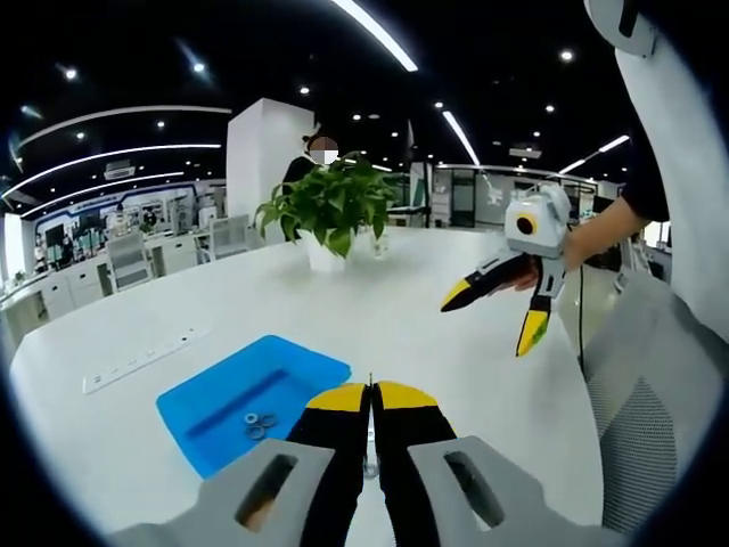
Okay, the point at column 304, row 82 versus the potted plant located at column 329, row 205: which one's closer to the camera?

the potted plant located at column 329, row 205

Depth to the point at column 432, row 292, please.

53.6cm

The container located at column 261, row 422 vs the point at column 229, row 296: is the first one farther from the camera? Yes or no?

no

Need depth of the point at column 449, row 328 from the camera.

37.5cm

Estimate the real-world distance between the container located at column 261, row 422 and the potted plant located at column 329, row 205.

49.9cm

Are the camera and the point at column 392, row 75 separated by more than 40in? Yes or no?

yes

